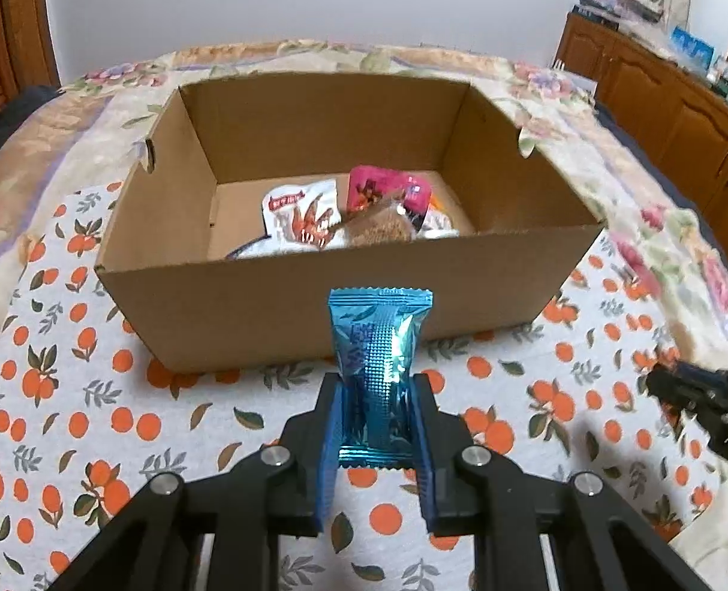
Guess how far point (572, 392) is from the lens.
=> 10.7 inches
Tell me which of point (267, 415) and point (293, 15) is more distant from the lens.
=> point (293, 15)
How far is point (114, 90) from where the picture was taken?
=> 22.7 inches
